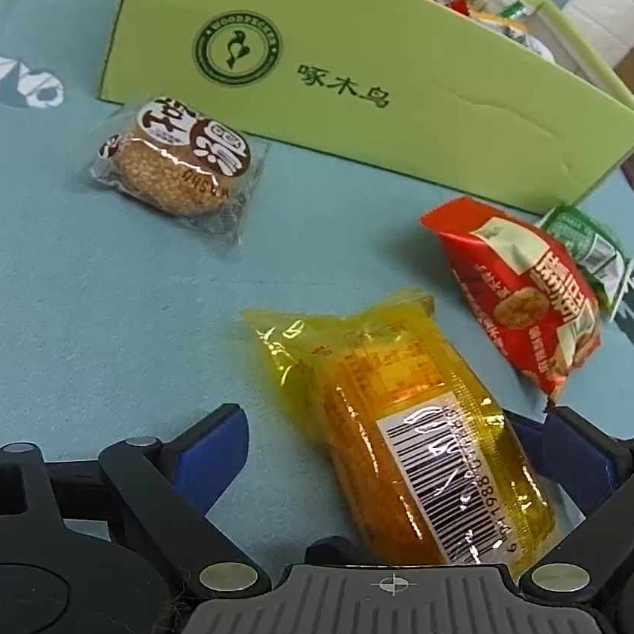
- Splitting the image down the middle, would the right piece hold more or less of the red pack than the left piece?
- more
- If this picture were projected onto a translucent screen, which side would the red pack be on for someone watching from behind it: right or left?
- left
